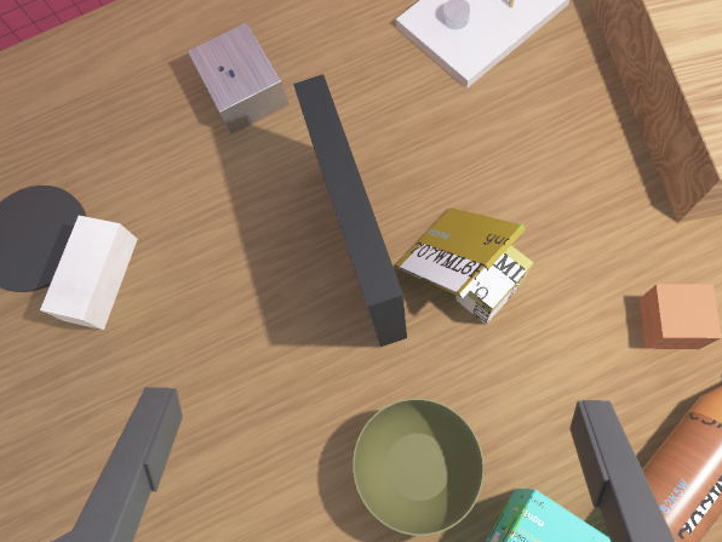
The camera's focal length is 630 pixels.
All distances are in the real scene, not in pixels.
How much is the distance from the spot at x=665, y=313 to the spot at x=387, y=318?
20.0 cm

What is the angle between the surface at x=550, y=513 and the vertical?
90°

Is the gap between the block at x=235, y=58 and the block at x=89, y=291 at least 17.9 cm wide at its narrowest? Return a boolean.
false

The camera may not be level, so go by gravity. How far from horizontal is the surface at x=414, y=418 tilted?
52°

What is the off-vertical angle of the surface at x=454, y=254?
46°

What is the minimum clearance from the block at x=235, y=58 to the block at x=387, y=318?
7.0 cm

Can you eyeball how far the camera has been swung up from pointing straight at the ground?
19°

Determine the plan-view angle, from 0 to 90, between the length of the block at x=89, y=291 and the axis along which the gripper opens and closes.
78°

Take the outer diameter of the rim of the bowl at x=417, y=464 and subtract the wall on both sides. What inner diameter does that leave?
8.5 cm

